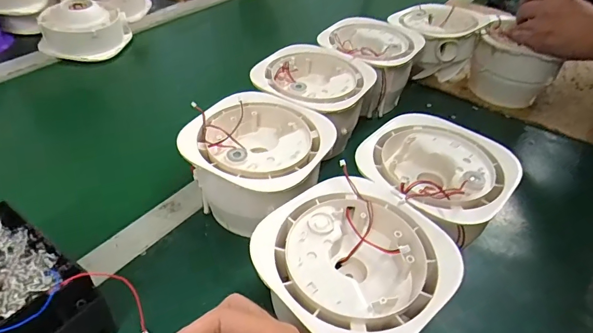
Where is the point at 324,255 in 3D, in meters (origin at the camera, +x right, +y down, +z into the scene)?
(0.022, 0.069, 0.309)

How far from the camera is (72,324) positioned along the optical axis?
304 mm

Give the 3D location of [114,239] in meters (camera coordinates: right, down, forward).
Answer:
(-0.189, 0.076, 0.417)

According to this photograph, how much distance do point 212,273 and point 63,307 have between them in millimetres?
126

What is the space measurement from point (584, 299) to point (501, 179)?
14.5cm

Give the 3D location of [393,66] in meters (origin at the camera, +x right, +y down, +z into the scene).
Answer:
(0.135, -0.140, 0.559)

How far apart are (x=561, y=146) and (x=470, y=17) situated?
0.279 metres

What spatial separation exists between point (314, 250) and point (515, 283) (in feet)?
0.766

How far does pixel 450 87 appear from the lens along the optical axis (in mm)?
694

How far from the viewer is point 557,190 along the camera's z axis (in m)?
0.561

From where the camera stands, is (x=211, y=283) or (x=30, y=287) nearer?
(x=30, y=287)

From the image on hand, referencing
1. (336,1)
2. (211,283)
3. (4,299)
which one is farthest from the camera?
(336,1)

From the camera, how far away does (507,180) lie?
1.253 ft

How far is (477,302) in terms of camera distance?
14.84 inches

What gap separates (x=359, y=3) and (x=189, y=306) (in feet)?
5.186

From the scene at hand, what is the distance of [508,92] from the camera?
2.308 feet

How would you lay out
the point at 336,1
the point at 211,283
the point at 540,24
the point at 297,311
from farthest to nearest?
the point at 336,1 → the point at 540,24 → the point at 211,283 → the point at 297,311

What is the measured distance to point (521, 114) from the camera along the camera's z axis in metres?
0.691

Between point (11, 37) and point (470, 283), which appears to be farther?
point (11, 37)

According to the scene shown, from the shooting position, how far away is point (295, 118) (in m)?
0.438

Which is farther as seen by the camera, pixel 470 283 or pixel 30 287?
pixel 470 283

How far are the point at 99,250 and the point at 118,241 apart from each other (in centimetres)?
1.9

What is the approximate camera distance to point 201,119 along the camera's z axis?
0.421 m
